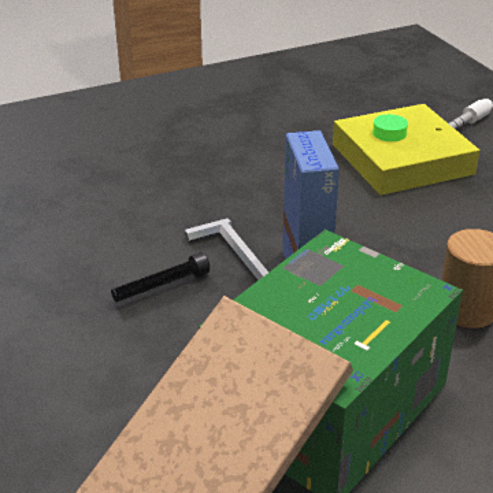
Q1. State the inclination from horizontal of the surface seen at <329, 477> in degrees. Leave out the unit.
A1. 90

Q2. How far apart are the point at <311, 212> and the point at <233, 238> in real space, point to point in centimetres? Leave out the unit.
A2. 7

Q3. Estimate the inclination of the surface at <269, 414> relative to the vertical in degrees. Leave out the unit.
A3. 65

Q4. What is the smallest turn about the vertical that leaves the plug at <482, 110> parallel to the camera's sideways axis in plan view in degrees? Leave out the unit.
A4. 46

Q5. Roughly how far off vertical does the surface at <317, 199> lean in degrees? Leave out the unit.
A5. 0

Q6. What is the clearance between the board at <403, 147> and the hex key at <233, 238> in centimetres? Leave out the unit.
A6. 10

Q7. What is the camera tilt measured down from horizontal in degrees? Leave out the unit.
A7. 36

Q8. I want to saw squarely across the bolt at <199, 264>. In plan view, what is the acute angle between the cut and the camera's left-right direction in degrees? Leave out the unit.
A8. 58

